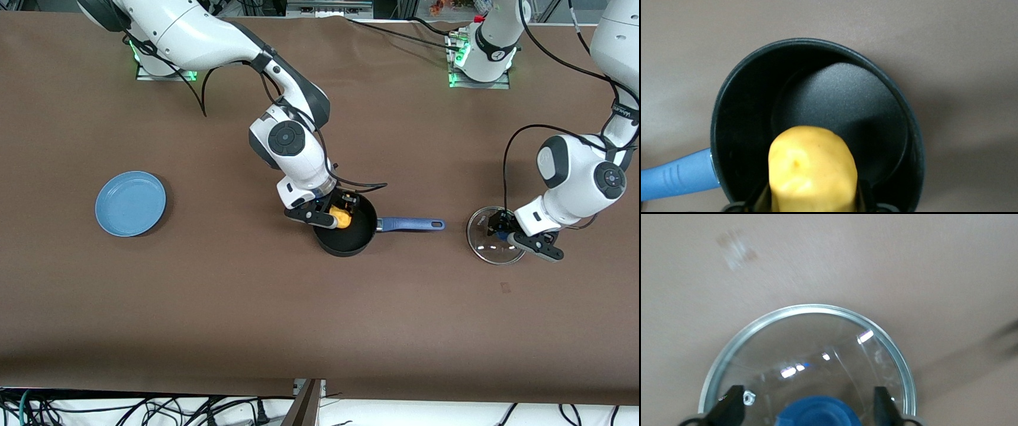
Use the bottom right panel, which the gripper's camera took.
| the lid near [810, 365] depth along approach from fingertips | 35mm |
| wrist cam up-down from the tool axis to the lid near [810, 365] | up 7mm |
